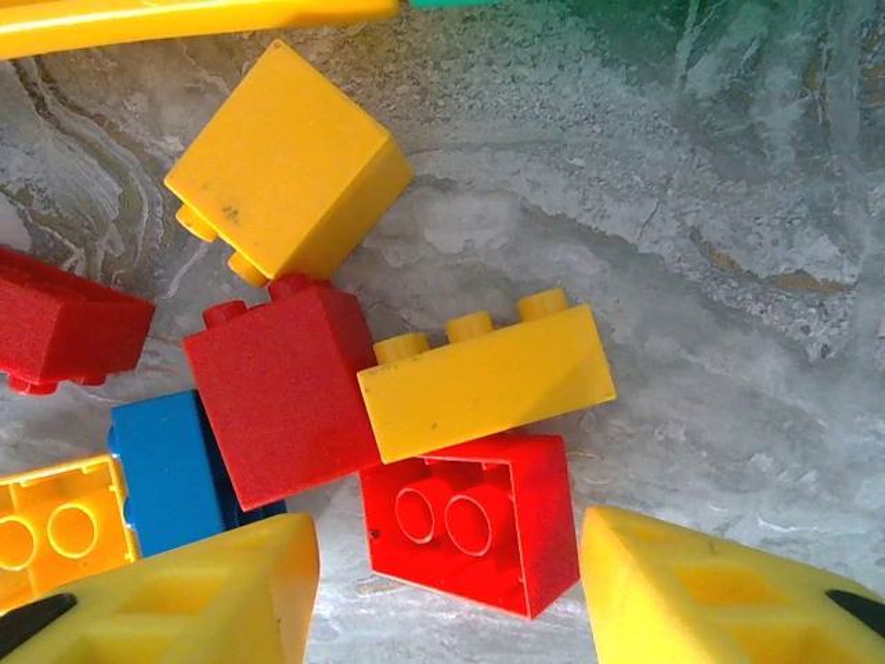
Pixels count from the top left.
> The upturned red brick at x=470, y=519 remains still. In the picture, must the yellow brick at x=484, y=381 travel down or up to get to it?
down
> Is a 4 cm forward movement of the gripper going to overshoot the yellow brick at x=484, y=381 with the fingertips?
yes
